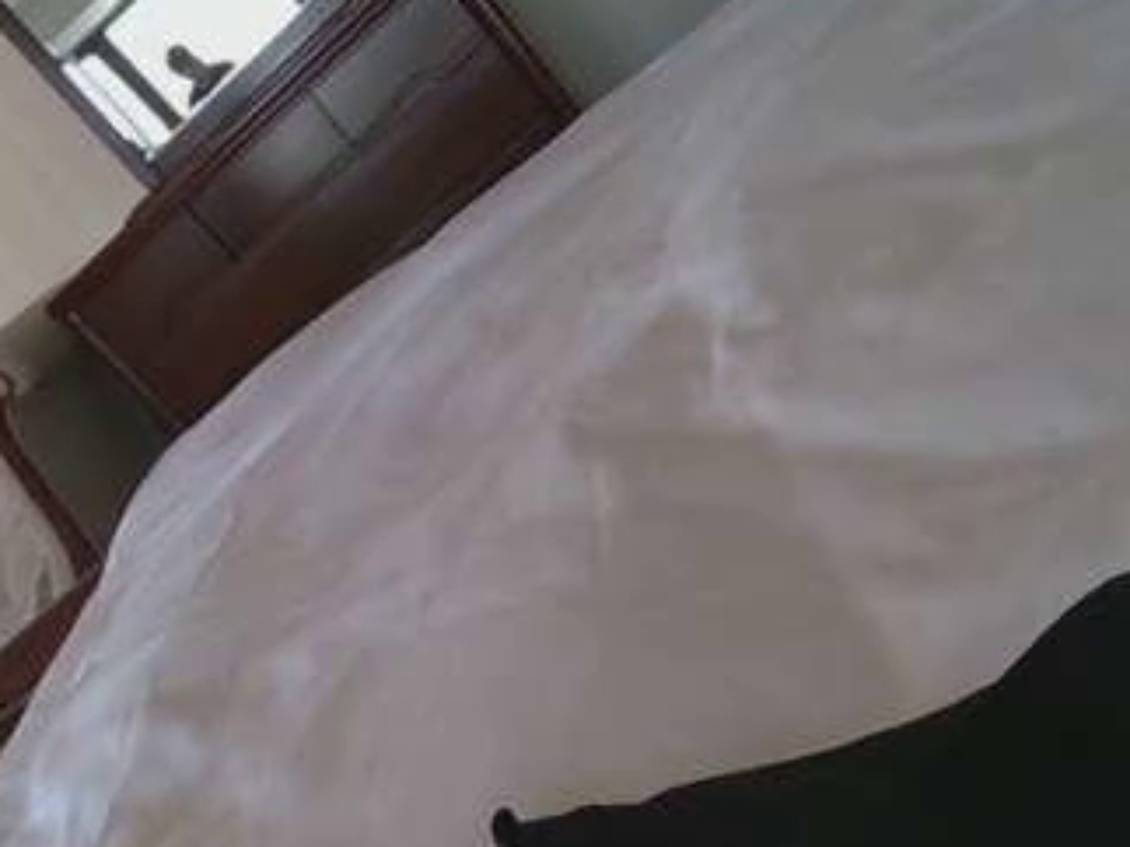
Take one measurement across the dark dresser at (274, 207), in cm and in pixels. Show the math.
Real size ≈ 113.3 cm
Opposite edges: (99, 348), (509, 20)
Size in pixels = sqrt((509 - 99)^2 + (348 - 20)^2) = 525 px
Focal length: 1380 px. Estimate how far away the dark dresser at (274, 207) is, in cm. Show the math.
Depth = focal length * real size / size in pixels = 1380 * 113.3 / 525 = 297.8 cm
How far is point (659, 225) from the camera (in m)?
0.776
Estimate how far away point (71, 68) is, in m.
3.222
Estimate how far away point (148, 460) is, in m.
3.369
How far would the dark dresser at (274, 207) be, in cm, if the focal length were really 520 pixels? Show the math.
Depth = focal length * real size / size in pixels = 520 * 113.3 / 525 = 112.2 cm
